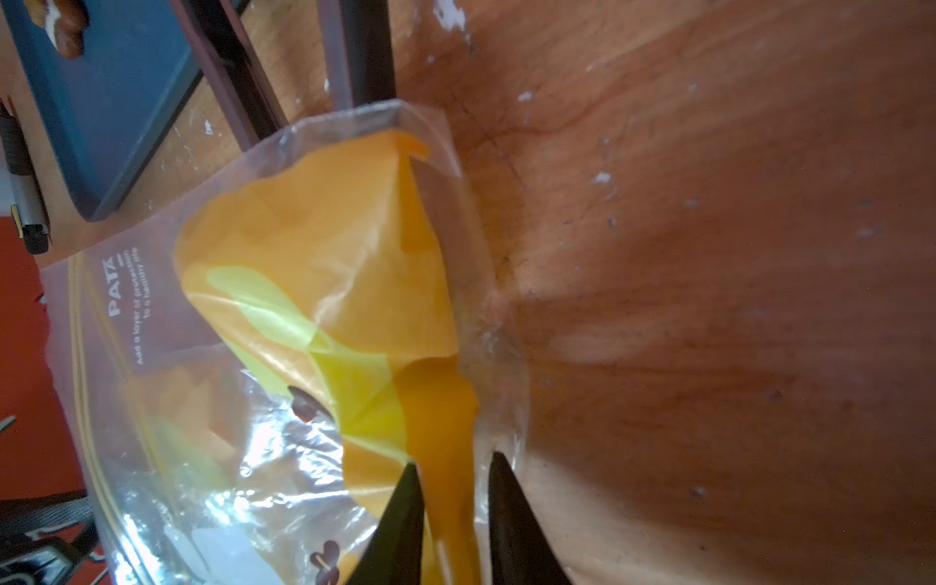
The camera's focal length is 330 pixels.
What movement along the gripper's own three axes takes its tips to the blue tray seen at (112, 98)?
Left by 8.6 inches, up by 3.7 inches, forward by 6.6 inches

